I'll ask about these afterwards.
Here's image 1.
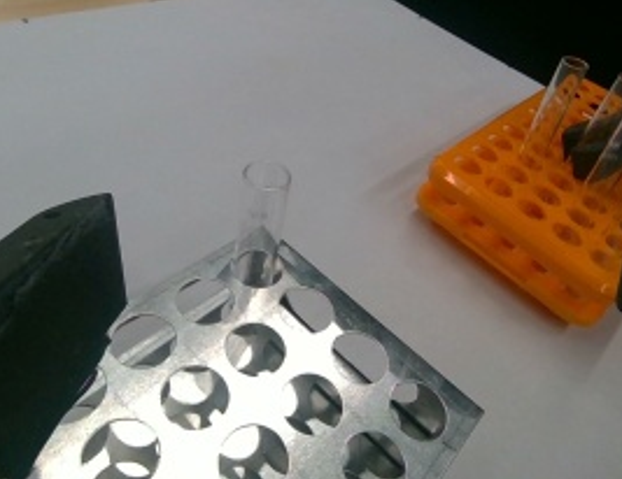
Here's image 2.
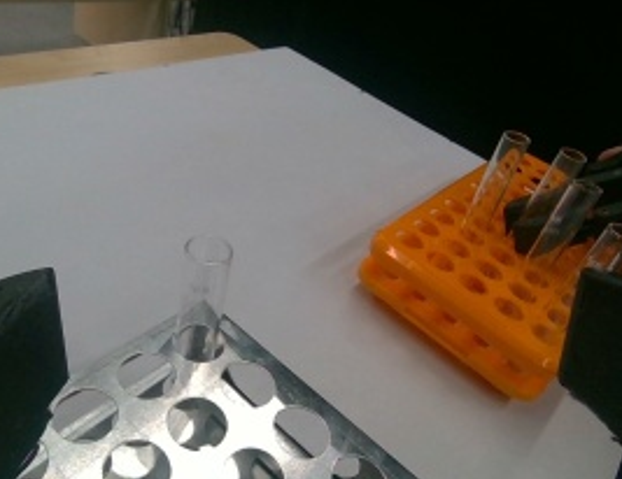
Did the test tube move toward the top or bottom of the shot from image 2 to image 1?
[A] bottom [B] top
B
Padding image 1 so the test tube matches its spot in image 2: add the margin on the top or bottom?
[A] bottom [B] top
B
